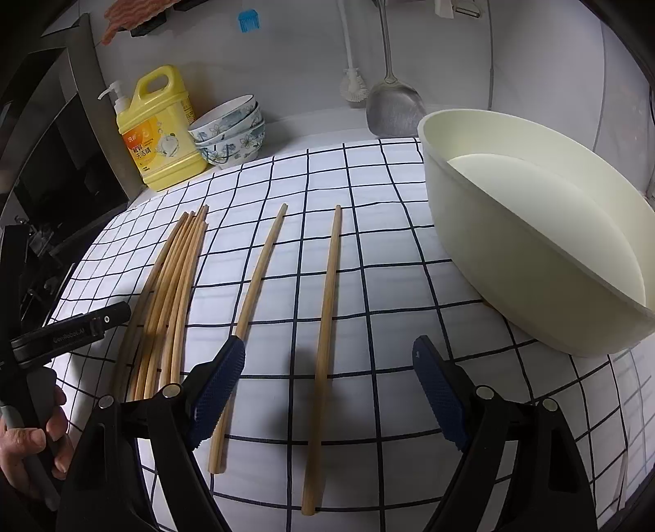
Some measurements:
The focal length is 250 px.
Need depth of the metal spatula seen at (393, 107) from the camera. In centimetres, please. Estimated at 29 cm.
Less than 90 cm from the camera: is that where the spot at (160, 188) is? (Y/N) Y
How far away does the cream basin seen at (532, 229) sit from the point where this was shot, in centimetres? Maybe 8 cm.
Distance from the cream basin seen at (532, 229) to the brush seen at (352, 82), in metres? I'd say 0.39 m.
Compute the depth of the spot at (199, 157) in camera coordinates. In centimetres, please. I'd say 35 cm.
